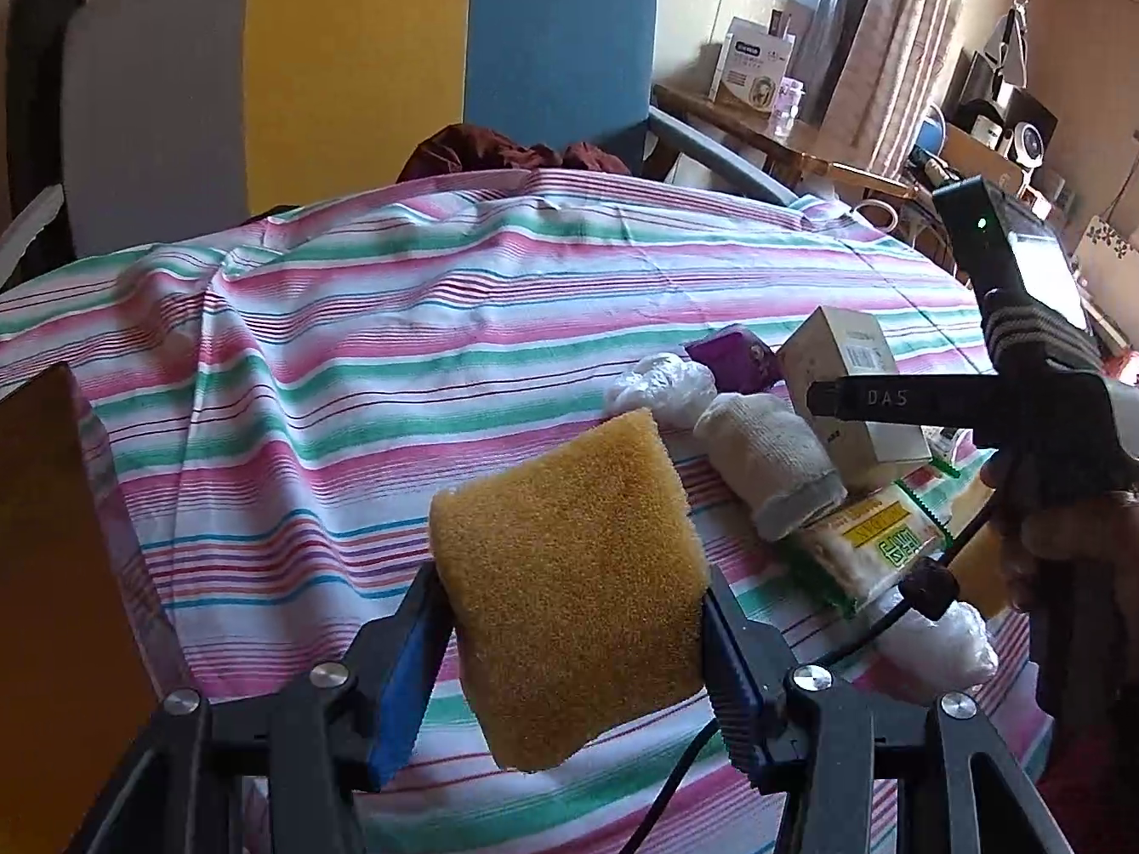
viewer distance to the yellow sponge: 0.10 metres
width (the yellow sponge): 0.06 metres
